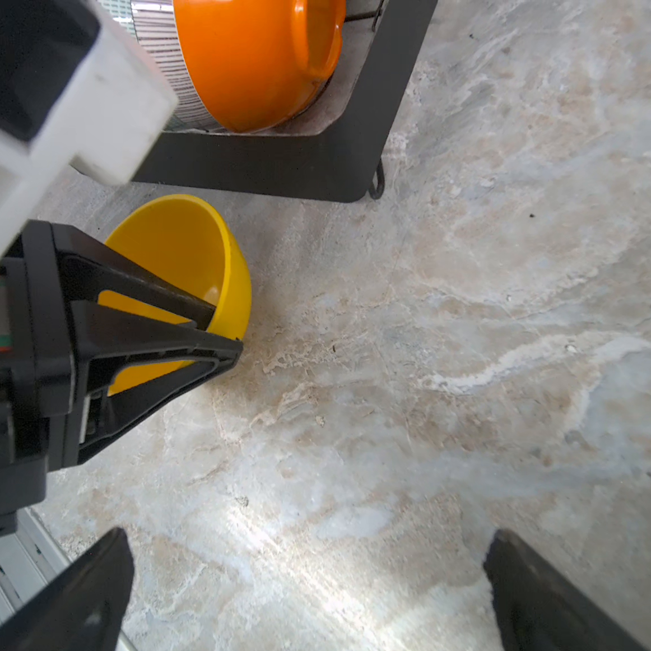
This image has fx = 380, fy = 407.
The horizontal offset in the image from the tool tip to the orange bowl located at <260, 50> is 1.2 inches to the left.
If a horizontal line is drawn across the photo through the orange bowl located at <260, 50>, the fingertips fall below it.
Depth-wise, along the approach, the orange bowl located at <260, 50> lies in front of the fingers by 7.0 inches.
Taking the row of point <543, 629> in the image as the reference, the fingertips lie above it.
